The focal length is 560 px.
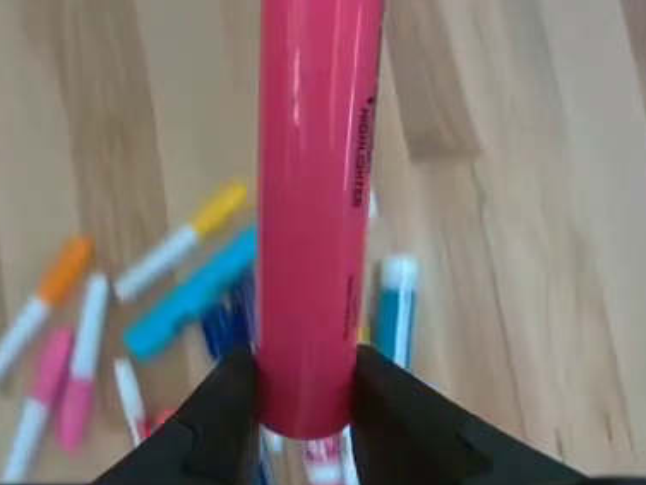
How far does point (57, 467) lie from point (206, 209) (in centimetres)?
15.0

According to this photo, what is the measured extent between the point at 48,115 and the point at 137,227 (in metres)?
0.078

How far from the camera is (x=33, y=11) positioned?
0.291 metres

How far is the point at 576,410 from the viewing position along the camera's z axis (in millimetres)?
298

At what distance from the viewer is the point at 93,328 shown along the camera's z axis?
263 mm

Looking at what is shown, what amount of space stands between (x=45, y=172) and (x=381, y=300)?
187 millimetres

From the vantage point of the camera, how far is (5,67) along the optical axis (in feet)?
0.933

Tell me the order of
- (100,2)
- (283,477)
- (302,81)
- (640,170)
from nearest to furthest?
(302,81), (283,477), (100,2), (640,170)

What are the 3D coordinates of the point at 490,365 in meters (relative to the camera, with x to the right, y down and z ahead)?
(0.085, 0.064, 0.296)

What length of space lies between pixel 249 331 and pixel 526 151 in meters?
0.176

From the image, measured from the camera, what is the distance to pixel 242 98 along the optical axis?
0.299 metres

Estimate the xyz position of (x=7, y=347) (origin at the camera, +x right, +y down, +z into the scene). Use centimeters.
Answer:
(-15.7, 5.2, 25.6)

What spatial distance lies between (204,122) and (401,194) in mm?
111

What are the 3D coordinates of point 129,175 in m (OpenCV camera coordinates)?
(-0.103, -0.035, 0.285)

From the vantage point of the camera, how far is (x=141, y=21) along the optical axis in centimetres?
29.8

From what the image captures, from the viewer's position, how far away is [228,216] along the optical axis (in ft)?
0.935

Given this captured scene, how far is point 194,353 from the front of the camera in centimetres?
27.6

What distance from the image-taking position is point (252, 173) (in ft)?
0.964

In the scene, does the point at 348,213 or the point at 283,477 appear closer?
the point at 348,213

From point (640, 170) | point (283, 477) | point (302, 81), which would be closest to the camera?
point (302, 81)

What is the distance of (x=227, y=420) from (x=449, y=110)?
0.271m

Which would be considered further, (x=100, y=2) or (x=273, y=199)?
(x=100, y=2)

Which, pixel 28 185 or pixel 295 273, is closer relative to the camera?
pixel 295 273
